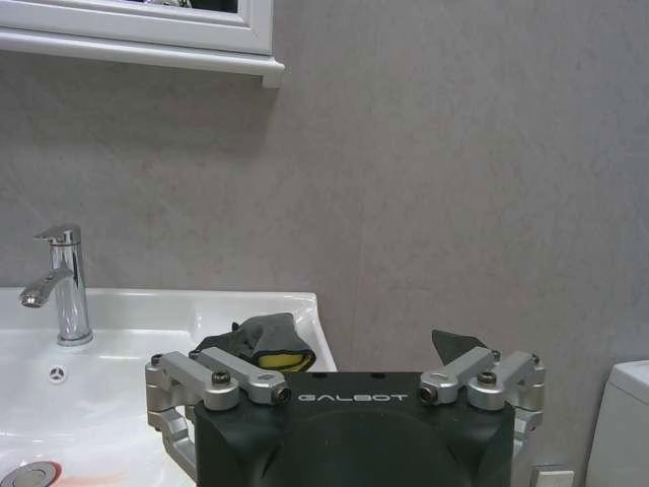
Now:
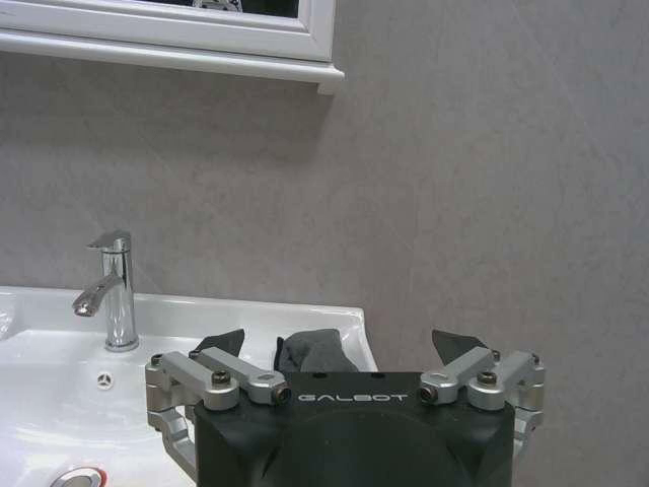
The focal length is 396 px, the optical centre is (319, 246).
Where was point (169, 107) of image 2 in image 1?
[116, 100]
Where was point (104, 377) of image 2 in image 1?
[57, 371]
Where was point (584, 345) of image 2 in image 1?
[523, 319]
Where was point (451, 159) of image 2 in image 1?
[393, 148]
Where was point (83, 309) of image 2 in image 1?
[31, 300]
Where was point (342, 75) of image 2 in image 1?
[283, 68]
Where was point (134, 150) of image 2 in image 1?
[81, 144]
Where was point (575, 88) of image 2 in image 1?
[501, 81]
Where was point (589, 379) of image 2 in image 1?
[529, 351]
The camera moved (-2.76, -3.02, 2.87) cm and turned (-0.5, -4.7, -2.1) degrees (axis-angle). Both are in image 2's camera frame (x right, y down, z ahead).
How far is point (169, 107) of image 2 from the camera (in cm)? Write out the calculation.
Same point in image 1: (116, 100)
Lens distortion: small
Without the rotation = (116, 100) rotated by (0.5, 4.7, 2.1) degrees = (160, 95)
Disparity in y = 95 − 107 = -12 px
Pixels from centre = 95 − 246 = -151 px
Depth = (focal length × move down − pixels from centre × move ahead) / disparity = (396 × (-3.02) − (-151) × 2.87) / (-12) = (-1195.92 − (-433.37)) / (-12) = -762.55 / (-12) = 63.5 cm
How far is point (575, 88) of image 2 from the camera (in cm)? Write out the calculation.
Same point in image 1: (501, 81)
Lens distortion: small
Without the rotation = (501, 81) rotated by (0.5, 4.7, 2.1) degrees = (549, 77)
Disparity in x = 549 − 575 = -26 px
Pixels from centre = 549 − 319 = 230 px
Depth = (focal length × move right − pixels from centre × move ahead) / disparity = (396 × (-2.76) − 230 × 2.87) / (-26) = (-1092.96 − 660.1) / (-26) = -1753.06 / (-26) = 67.4 cm
